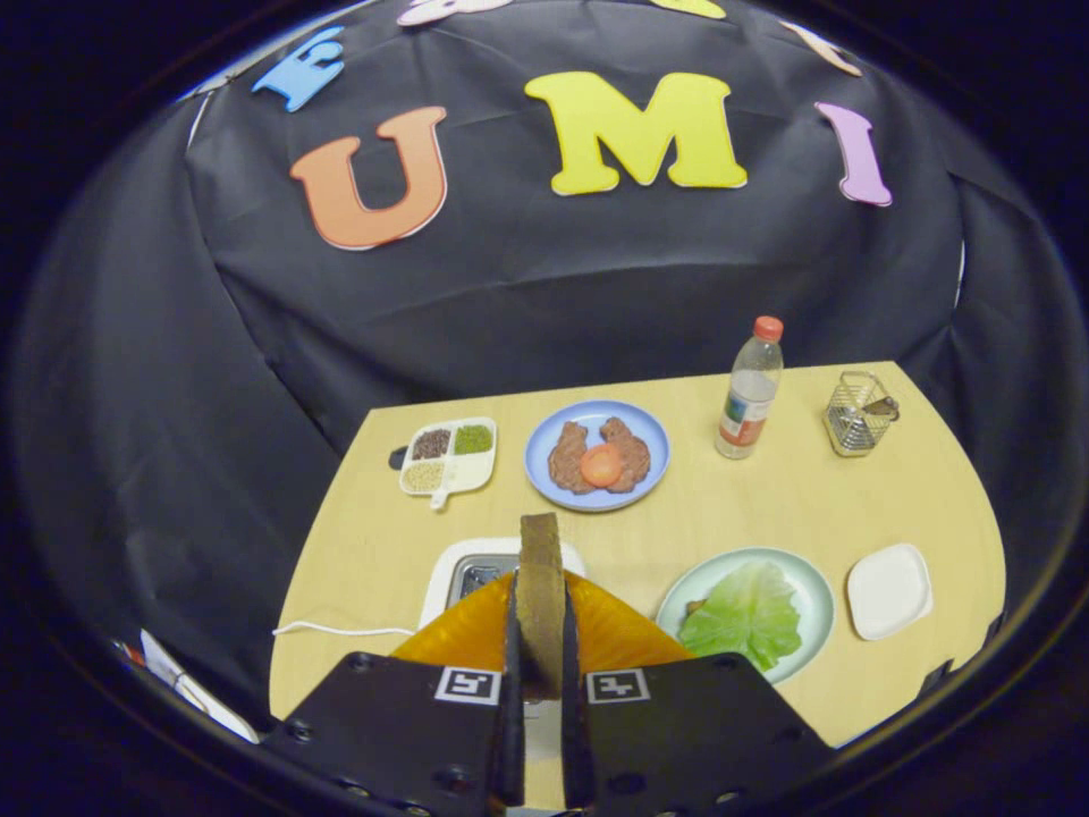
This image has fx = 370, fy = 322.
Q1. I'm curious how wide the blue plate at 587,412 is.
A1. 20.4 centimetres

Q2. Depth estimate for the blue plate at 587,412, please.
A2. 57.8 centimetres

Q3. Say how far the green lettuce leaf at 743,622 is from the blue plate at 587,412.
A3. 41.7 centimetres

